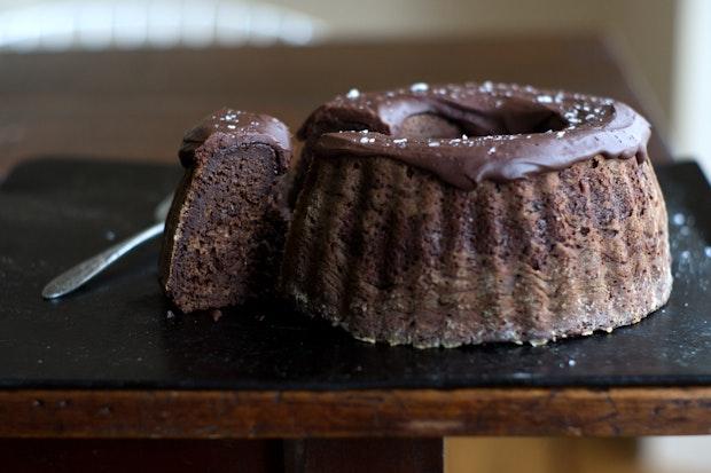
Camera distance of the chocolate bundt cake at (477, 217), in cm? About 95.0 cm from the camera.
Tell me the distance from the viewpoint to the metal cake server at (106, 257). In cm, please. The camera is 109.0 cm from the metal cake server at (106, 257).
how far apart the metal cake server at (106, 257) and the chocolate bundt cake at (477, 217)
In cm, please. Roughly 26.2 cm in a straight line.
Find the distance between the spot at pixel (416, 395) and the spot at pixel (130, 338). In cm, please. Roughly 17.6 cm in a straight line.
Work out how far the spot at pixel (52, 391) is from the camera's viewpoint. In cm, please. Roughly 91.9 cm.
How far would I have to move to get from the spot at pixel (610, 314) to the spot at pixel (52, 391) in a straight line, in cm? 30.7 cm
